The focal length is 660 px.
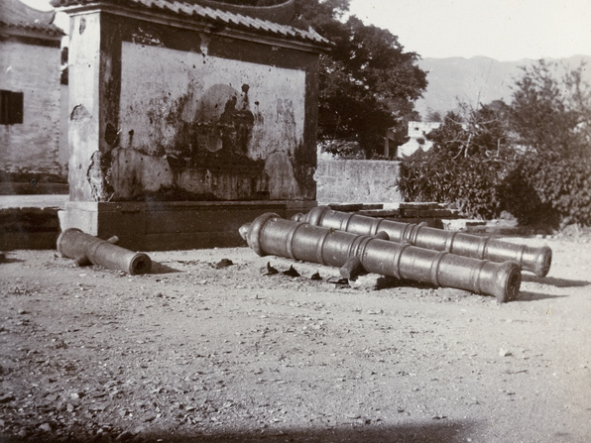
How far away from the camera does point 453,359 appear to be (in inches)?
183

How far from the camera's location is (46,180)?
23000 mm

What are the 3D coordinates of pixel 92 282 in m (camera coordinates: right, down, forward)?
(-2.11, 0.64, 6.86)

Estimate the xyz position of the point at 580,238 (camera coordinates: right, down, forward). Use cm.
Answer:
(658, 39, 1521)

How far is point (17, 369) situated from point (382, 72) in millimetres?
37325

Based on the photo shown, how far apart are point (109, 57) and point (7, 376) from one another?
640 cm

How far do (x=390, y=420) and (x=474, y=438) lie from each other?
0.43 m

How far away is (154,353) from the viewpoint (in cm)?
437

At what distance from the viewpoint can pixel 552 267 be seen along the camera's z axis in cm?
1011

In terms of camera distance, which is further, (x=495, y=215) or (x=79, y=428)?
(x=495, y=215)

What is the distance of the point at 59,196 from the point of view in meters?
17.4

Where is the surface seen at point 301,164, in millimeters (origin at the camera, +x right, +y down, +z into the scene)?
(119, -1059, 12133)

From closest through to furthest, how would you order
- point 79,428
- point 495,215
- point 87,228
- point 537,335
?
point 79,428 → point 537,335 → point 87,228 → point 495,215

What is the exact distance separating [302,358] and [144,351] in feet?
3.49

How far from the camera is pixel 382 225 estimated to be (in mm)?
9242

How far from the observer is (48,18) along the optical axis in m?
23.0

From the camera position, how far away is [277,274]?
8.17 meters

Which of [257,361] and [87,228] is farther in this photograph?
[87,228]

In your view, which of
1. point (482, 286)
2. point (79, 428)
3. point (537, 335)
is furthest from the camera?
point (482, 286)

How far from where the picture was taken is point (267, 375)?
13.3 ft

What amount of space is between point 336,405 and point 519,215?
1395cm

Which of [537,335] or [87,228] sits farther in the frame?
[87,228]

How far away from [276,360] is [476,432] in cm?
150
